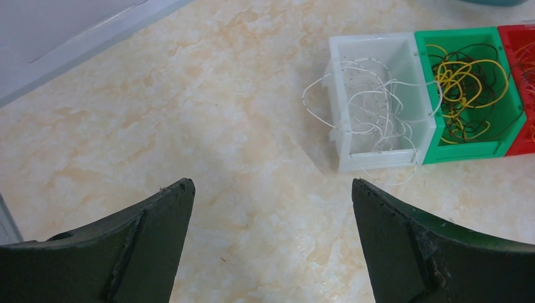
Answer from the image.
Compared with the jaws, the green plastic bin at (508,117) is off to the right.
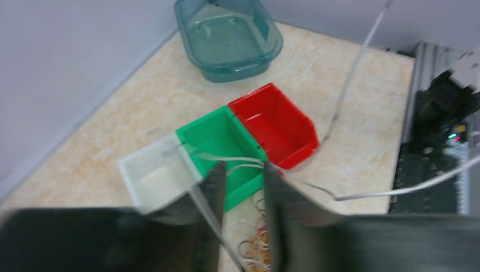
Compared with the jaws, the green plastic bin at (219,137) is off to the left.
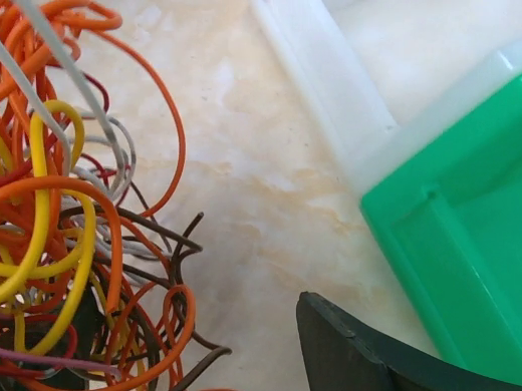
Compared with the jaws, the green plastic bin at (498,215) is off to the right.
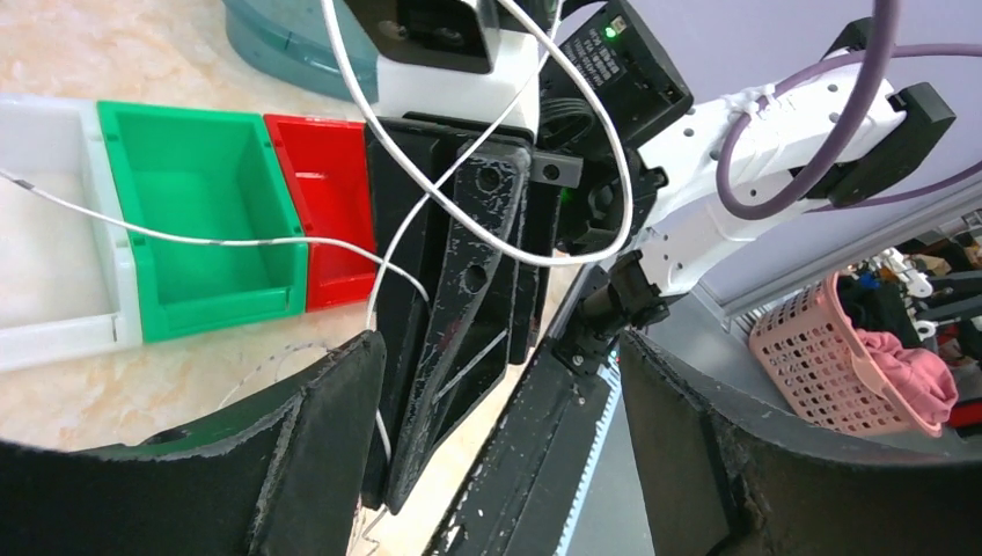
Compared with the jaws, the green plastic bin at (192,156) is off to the left.
